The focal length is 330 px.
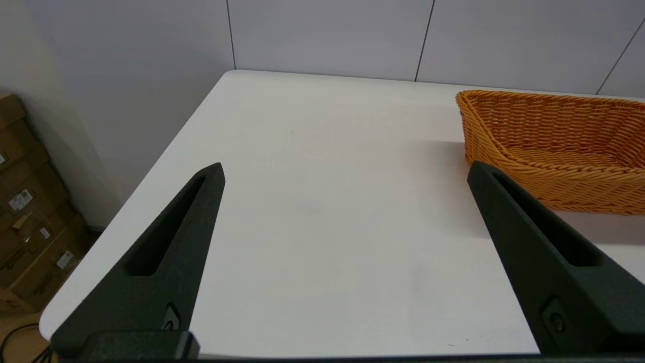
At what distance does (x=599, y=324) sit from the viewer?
64mm

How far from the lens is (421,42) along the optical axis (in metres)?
0.661

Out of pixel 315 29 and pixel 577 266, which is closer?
pixel 577 266

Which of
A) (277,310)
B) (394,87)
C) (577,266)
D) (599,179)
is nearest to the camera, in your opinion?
(577,266)

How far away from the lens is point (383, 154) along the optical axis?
492 millimetres

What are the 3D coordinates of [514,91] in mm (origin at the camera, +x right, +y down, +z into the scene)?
(424, -215, 731)

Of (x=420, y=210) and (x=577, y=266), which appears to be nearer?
(x=577, y=266)

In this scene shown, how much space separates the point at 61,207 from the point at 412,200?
1.129 meters

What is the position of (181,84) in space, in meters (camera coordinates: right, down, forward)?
(-0.331, -0.229, 0.732)

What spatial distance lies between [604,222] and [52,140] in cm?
124.1

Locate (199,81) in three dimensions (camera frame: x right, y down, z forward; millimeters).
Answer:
(-287, -234, 727)

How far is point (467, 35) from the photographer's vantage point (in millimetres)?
652

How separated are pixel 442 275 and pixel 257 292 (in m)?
0.184

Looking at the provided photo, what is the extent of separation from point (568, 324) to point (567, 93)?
86.6 centimetres

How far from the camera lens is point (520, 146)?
1.671 ft

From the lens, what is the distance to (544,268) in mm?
80

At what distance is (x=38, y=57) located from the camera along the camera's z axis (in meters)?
0.749

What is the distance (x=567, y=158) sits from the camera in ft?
1.643

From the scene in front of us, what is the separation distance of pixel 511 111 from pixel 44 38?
91.3 centimetres

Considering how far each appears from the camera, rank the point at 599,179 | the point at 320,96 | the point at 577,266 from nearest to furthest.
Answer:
the point at 577,266 < the point at 599,179 < the point at 320,96

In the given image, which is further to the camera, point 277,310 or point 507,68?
point 507,68

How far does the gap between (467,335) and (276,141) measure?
35.2cm

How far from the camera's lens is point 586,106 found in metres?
0.476
